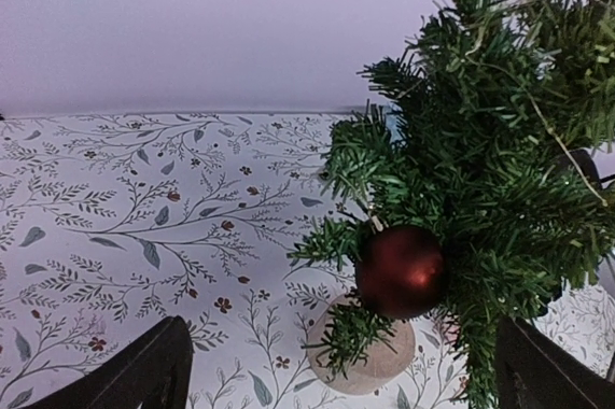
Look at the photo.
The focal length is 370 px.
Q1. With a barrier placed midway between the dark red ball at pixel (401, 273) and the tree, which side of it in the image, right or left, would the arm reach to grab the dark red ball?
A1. Left

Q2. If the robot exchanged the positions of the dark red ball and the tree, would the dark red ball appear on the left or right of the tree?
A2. Right

